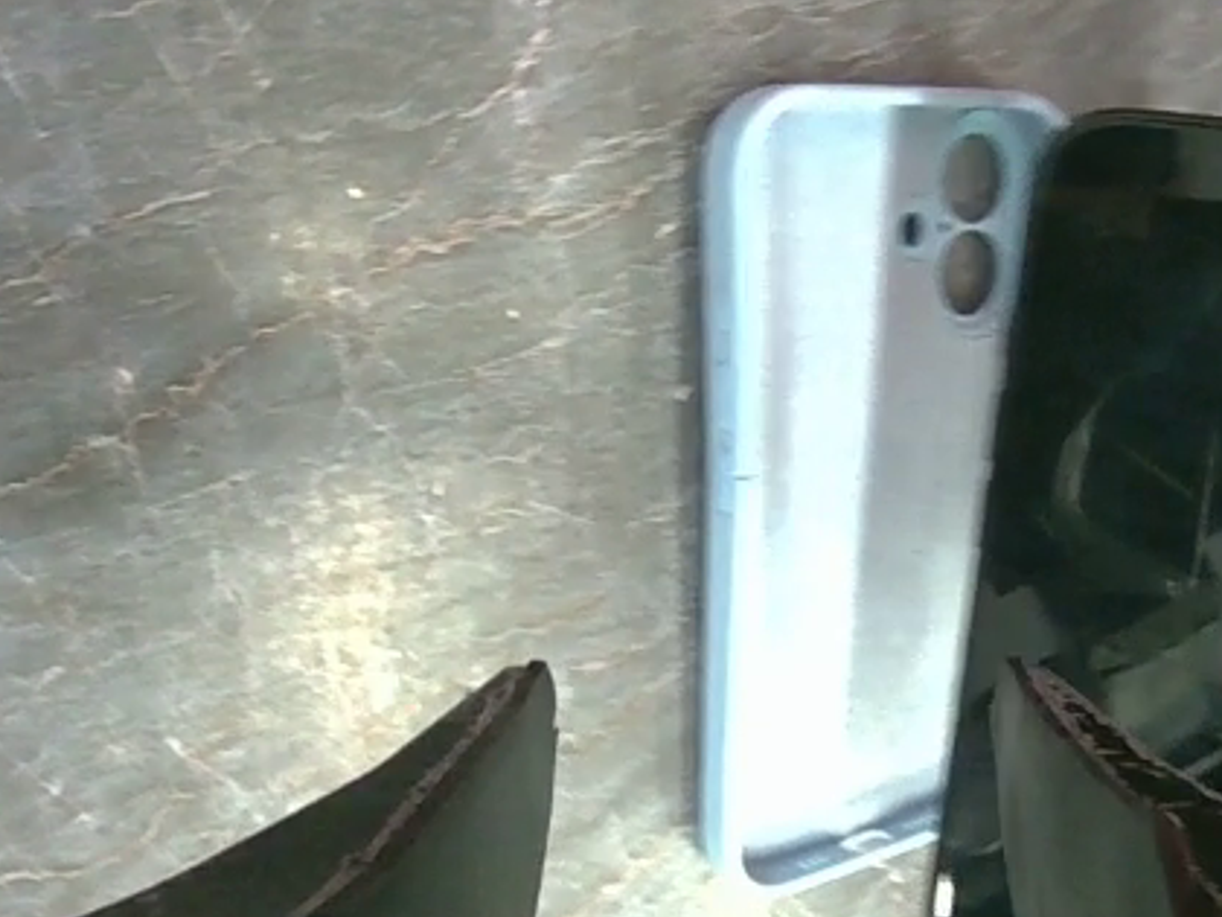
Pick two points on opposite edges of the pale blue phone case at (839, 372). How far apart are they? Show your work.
Real size ≈ 15.6 cm
Edge pixels: (748, 878), (892, 85)
Size in the image = sqrt((892 - 748)^2 + (878 - 85)^2) = 806 px
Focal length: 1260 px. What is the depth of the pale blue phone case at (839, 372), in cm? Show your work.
Depth = focal length * real size / size in the image = 1260 * 15.6 / 806 = 24.4 cm
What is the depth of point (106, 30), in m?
0.152
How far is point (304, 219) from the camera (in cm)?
17.2
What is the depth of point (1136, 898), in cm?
9.1
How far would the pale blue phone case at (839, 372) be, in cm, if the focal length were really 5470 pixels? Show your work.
Depth = focal length * real size / size in the image = 5470 * 15.6 / 806 = 105.9 cm
